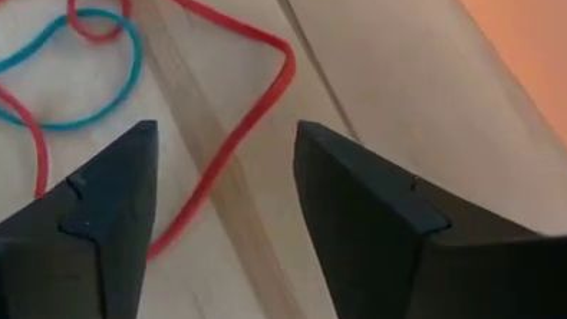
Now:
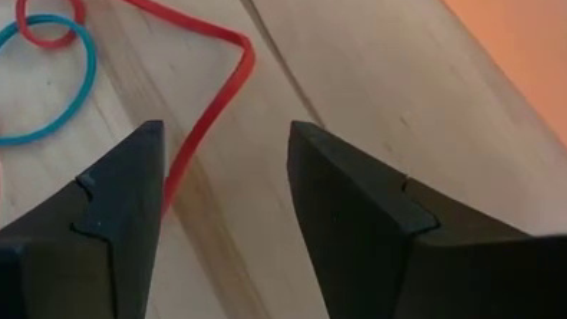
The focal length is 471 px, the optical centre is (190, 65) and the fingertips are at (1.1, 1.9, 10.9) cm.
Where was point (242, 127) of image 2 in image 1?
[279, 128]
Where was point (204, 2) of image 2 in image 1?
[246, 5]
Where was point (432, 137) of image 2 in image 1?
[451, 141]
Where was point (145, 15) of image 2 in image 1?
[190, 14]
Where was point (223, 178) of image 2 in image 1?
[258, 175]
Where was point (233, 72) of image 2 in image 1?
[276, 77]
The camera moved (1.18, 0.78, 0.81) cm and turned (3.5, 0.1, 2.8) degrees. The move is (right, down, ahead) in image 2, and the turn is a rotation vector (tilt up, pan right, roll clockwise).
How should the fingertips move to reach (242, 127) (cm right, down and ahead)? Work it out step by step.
Match in image 1: (279, 128)
Lens distortion: small
Without the rotation = (279, 128) rotated by (-3.5, -0.1, -2.8) degrees = (283, 153)
Shift in x = 283 − 242 = 41 px
Pixels from centre = 283 − 190 = 93 px
Depth = (focal length × move right − pixels from centre × move ahead) ÷ shift = (471 × 1.18 − 93 × 0.81) ÷ 41 = (555.78 − 75.33) ÷ 41 = 480.45 ÷ 41 = 11.7 cm
Right of the camera = (x − centre x) × depth ÷ focal length = (242 − 190) × 11.7 ÷ 471 = 1.3 cm
Down from the camera = (y − centre y) × depth ÷ focal length = (127 − 65) × 11.7 ÷ 471 = 1.5 cm
From the fingertips = (right, down, depth) − fingertips = (1.3, 1.5, 11.7) − (1.1, 1.9, 10.9) = (0.2, -0.4, 0.8) cm
Between the fingers? maybe
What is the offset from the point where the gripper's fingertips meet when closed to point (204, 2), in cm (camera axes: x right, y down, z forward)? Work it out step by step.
Match in image 1: (246, 5)
Lens distortion: small
Without the rotation = (246, 5) rotated by (-3.5, -0.1, -2.8) degrees = (243, 31)
Shift in x = 243 − 204 = 39 px
Pixels from centre = 243 − 190 = 53 px
Depth = (focal length × move right − pixels from centre × move ahead) ÷ shift = (471 × 1.18 − 53 × 0.81) ÷ 39 = (555.78 − 42.93) ÷ 39 = 512.85 ÷ 39 = 13.2 cm
Right of the camera = (x − centre x) × depth ÷ focal length = (204 − 190) × 13.2 ÷ 471 = 0.4 cm
Down from the camera = (y − centre y) × depth ÷ focal length = (2 − 65) × 13.2 ÷ 471 = -1.8 cm
From the fingertips = (right, down, depth) − fingertips = (0.4, -1.8, 13.2) − (1.1, 1.9, 10.9) = (-0.7, -3.7, 2.3) cm
Between the fingers? no
